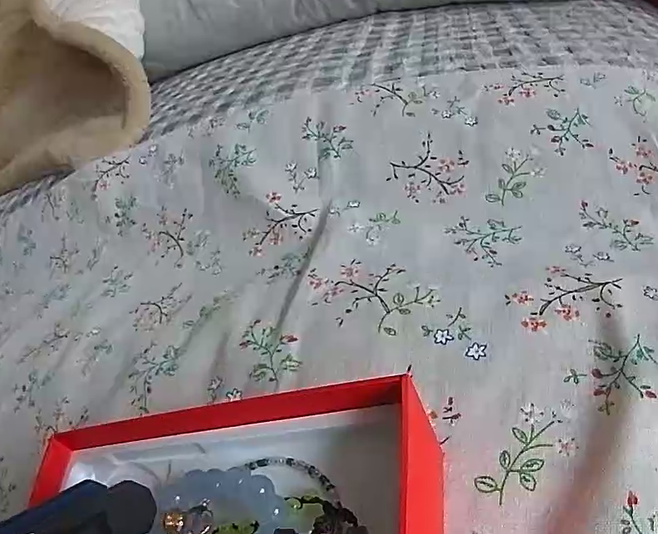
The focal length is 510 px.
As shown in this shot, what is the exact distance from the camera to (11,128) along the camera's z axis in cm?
75.0

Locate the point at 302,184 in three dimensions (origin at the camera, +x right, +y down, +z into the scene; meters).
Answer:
(-0.019, -0.063, 0.385)

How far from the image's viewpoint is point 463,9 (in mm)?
574

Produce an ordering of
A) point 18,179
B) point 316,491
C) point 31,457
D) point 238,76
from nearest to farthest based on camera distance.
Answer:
point 316,491, point 31,457, point 238,76, point 18,179

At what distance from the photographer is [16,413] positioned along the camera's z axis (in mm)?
322

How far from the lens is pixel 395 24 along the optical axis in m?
0.583

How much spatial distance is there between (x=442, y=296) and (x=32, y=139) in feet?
2.439

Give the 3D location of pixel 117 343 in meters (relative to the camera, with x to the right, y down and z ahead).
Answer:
(-0.149, 0.048, 0.337)

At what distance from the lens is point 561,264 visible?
25.6cm

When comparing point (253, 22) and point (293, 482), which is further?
point (253, 22)

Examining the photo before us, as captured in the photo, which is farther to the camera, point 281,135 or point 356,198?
point 281,135

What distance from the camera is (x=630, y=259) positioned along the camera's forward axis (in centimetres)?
24.9

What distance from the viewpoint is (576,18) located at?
0.465 m

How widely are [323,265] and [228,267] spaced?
0.093 m

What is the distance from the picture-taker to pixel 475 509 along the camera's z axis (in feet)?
0.566

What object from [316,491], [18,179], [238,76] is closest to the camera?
[316,491]

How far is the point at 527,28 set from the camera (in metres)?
0.454

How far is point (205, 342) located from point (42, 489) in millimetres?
128

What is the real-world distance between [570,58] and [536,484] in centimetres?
33.9

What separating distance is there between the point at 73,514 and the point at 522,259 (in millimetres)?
247

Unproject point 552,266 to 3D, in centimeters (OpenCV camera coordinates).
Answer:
(11.7, -0.6, 25.6)

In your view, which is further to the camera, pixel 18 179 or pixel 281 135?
pixel 18 179

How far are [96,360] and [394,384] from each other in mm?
250
